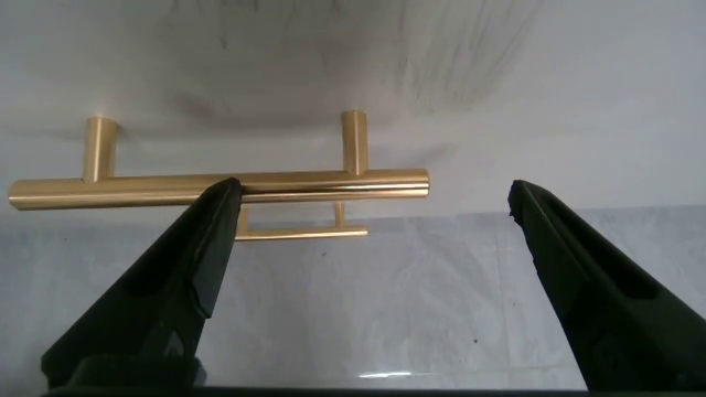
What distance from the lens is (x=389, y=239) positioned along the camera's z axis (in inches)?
22.82

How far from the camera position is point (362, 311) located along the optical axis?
1.845 feet

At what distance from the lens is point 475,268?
1.919ft

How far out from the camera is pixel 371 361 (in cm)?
55.5

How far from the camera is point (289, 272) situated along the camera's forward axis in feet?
1.846

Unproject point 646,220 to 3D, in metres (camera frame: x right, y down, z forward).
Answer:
(0.502, 0.037, 0.616)

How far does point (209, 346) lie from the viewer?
53.8cm

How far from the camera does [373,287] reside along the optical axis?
1.866ft

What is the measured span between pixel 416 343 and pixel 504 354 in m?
0.144

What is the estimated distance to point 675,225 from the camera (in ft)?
2.030

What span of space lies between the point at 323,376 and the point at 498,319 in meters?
0.287

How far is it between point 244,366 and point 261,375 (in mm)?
29

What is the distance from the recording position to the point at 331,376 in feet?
1.798

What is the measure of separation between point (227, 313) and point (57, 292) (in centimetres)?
25.5

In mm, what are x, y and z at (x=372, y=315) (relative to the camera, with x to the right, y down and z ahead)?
(31, 183, 563)

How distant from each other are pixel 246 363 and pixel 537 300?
466 mm

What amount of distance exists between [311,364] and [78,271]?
1.244ft

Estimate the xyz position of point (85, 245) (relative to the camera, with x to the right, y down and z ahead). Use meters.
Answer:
(-0.408, 0.072, 0.552)
